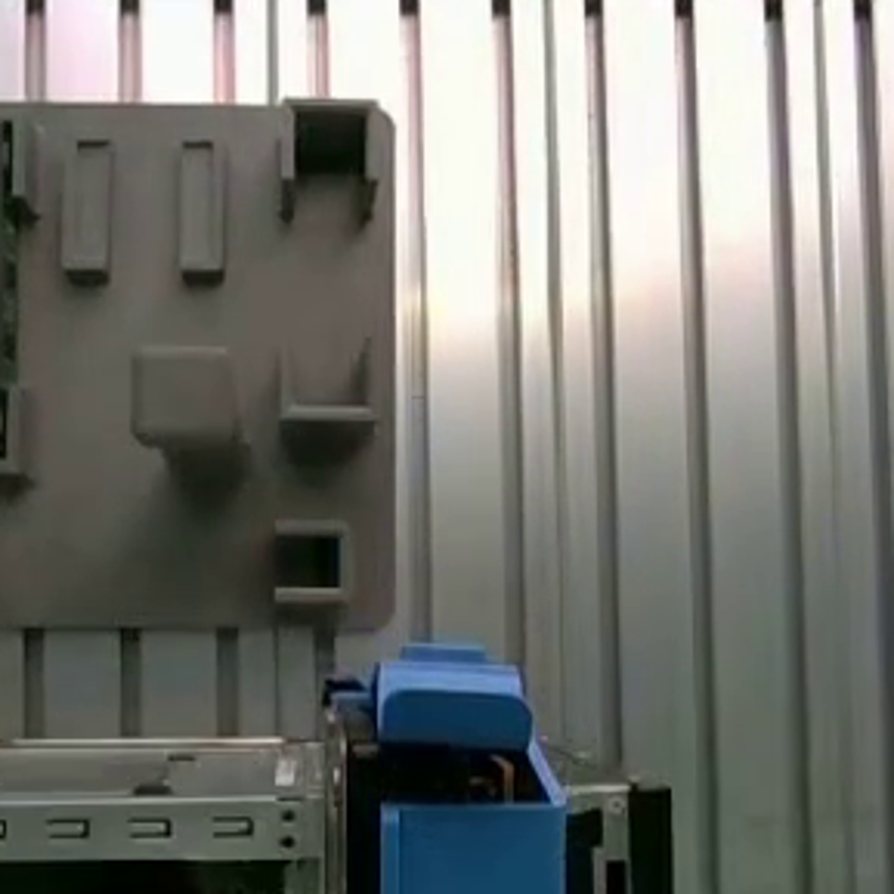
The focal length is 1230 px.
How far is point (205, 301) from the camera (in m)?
0.501
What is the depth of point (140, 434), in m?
0.363
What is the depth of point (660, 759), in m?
0.510
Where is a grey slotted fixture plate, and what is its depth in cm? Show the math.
Location: (146, 292)
Edge pixels: (140, 106), (140, 626)
Size in pixels = 626 - 106 = 520 px
True size ≈ 21.4 cm
Distance from the camera = focal length × true size / size in pixels = 1230 × 21.4 / 520 = 50.6 cm
